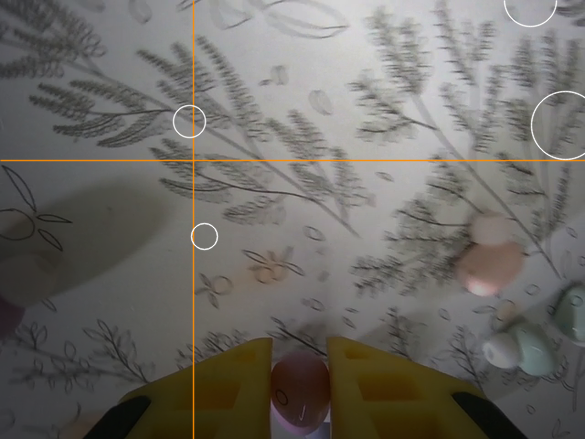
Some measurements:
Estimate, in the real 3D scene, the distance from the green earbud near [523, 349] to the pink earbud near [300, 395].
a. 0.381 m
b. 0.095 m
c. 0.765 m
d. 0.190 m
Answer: b
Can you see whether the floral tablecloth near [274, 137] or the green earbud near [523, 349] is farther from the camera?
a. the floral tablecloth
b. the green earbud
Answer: b
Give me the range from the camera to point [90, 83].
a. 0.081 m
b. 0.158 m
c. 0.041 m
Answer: a
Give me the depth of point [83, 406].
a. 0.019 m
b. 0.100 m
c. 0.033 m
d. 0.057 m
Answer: b
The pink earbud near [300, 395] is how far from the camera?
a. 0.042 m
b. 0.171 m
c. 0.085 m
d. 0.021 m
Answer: c
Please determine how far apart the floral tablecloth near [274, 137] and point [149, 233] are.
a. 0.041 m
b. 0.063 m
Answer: a
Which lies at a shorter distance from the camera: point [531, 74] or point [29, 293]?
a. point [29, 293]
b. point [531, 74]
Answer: a
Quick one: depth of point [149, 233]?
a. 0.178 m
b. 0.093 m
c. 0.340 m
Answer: b
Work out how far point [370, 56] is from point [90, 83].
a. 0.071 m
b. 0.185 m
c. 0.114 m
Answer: a
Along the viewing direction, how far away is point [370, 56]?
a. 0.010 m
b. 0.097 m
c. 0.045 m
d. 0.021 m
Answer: b
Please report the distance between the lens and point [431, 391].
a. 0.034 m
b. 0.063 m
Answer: b
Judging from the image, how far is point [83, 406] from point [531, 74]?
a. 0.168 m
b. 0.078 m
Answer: a
